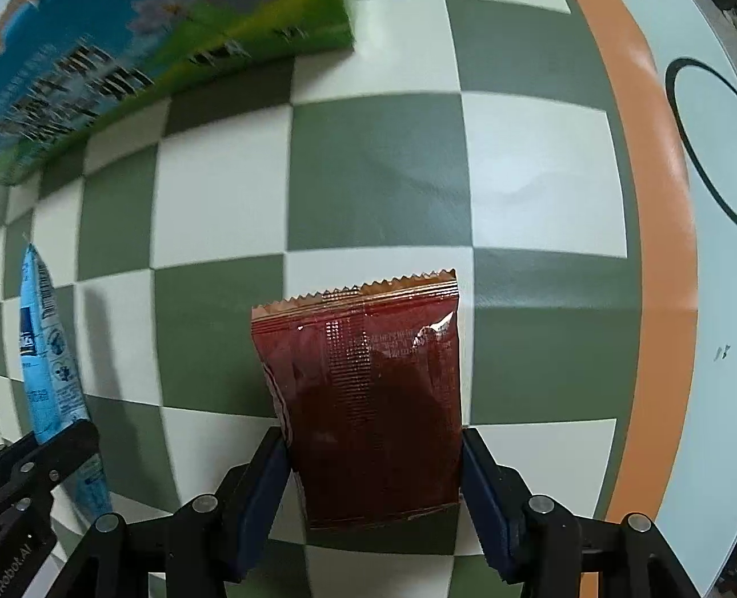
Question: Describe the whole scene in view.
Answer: A black gripper holds a shiny dark red packet by its sides over a green and white checkered surface with an orange border. A thin blue packet is at the left beside part of another black gripper, and a colourful blue and green package is at the top left. Beyond the orange border on the right is a pale blue area with a black curved line.

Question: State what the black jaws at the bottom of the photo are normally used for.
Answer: They are normally used for grasping and holding objects so that a robot or operator can move them.

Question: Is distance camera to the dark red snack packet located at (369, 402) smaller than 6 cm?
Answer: No

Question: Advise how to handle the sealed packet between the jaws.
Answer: Grip it gently by its sides, without squeezing hard, so the wrapper doesn't burst and the contents aren't crushed.

